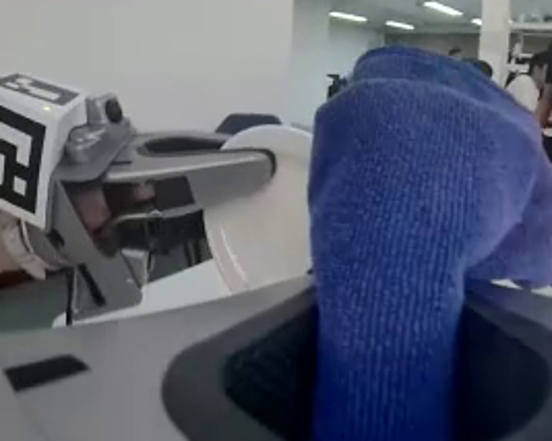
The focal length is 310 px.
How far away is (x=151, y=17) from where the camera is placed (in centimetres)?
150.6

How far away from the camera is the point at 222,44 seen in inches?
68.92

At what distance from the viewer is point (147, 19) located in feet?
4.924

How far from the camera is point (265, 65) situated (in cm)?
194.6

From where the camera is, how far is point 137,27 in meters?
1.498

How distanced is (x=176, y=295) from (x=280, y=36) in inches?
75.67

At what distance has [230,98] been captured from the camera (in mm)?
1920

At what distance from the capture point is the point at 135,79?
1617 mm

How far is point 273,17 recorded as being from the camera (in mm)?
1831

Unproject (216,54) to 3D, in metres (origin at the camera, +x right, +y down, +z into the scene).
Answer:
(-0.411, -0.949, 1.758)

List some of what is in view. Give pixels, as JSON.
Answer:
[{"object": "blue cloth", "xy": [414, 274]}]

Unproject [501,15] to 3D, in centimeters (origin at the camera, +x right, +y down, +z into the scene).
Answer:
(197.5, -181.1, 188.6)
